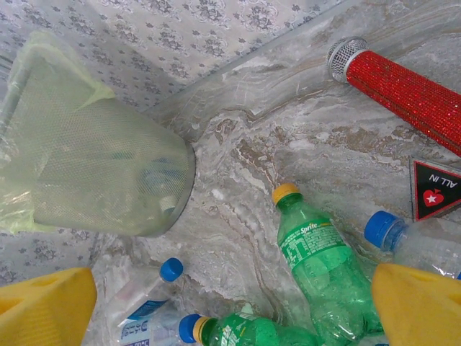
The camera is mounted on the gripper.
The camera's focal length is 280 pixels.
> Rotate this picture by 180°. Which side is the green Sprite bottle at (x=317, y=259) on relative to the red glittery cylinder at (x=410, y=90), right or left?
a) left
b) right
b
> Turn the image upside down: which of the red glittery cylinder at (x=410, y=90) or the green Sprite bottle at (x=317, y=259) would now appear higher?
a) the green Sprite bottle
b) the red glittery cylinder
a
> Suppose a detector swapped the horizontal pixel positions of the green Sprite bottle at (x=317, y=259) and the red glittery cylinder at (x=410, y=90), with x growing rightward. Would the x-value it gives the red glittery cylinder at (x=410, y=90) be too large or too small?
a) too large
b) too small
b
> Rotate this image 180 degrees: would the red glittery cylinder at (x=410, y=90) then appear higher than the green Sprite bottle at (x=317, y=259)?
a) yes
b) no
b
